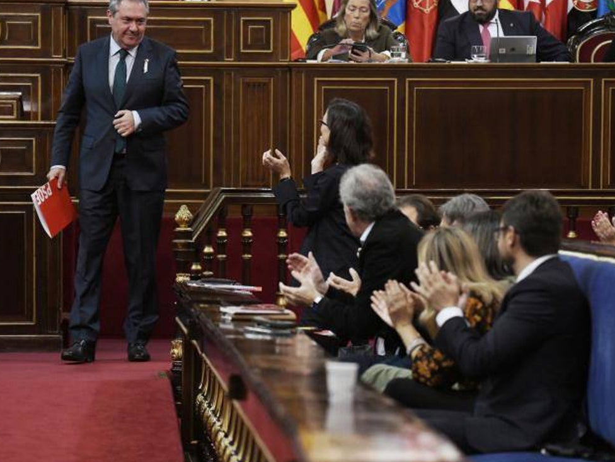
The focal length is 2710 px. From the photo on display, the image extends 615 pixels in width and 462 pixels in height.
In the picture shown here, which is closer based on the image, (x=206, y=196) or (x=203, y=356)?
(x=203, y=356)

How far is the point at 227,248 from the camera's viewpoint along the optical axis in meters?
14.2

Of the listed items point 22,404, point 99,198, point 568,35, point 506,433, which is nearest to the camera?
point 506,433

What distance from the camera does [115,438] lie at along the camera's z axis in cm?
905

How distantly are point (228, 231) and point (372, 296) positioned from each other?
621 cm

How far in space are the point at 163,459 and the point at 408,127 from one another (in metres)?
7.32

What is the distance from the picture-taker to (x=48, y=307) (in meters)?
12.8

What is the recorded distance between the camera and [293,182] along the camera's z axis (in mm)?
10984

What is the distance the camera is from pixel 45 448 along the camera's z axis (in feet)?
28.7

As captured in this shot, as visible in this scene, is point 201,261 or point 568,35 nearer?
point 201,261

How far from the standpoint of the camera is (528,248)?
249 inches

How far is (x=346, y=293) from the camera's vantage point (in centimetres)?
945

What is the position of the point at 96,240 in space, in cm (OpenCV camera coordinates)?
(-95, 4, 1218)

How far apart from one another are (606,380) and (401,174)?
31.4 feet

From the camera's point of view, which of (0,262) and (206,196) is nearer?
(0,262)

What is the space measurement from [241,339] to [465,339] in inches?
22.9

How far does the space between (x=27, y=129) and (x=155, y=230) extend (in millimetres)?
945

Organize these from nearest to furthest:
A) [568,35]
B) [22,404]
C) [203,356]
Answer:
1. [203,356]
2. [22,404]
3. [568,35]

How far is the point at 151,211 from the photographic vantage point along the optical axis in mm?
12272

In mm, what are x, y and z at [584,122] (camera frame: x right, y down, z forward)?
(1605, -630, 15700)

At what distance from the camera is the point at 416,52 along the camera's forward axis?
773 inches

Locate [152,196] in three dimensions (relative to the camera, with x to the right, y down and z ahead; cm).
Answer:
(-70, -16, 1228)

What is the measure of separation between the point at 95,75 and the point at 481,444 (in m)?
6.42
